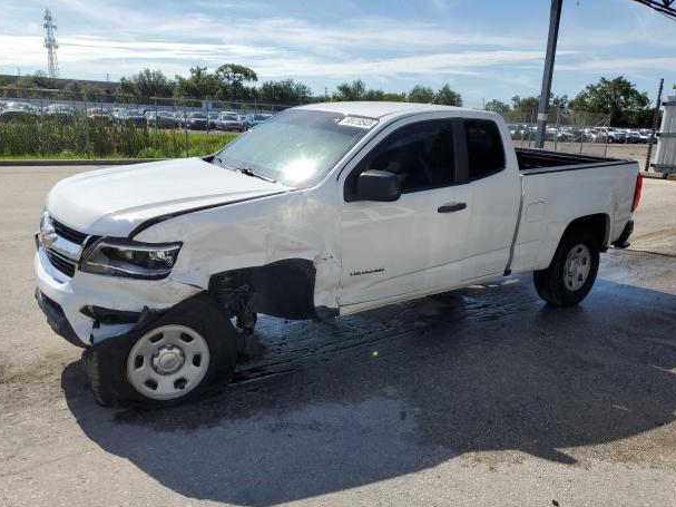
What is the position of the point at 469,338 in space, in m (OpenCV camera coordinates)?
(1.15, 0.74, 5.40)

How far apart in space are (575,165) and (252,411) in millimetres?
4011

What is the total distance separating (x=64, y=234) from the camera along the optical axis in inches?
153

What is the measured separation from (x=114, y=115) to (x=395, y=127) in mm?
18512

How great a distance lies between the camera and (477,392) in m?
4.36

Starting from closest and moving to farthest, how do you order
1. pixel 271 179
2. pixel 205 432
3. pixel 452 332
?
1. pixel 205 432
2. pixel 271 179
3. pixel 452 332

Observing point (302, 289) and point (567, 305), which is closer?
point (302, 289)

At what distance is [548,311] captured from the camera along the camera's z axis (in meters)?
6.24

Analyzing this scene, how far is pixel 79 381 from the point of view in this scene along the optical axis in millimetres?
4222

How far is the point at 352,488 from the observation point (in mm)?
3191

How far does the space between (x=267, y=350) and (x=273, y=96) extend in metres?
75.9

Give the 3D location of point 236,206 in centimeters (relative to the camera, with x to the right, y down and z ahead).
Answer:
(-63, -29, 383)

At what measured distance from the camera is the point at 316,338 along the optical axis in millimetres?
5230

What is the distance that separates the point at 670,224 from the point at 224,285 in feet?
34.8

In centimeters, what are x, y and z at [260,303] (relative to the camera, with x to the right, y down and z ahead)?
(-55, 36, 438)

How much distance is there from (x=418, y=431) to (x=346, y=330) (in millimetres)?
1759

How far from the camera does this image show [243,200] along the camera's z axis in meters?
3.91

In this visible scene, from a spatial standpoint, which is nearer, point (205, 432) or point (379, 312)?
point (205, 432)

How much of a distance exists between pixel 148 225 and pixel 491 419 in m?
2.46

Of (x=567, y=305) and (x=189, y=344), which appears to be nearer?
(x=189, y=344)

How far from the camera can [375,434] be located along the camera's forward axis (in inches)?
147

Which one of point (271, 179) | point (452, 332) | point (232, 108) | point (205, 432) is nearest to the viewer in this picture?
point (205, 432)

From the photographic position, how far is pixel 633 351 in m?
5.30
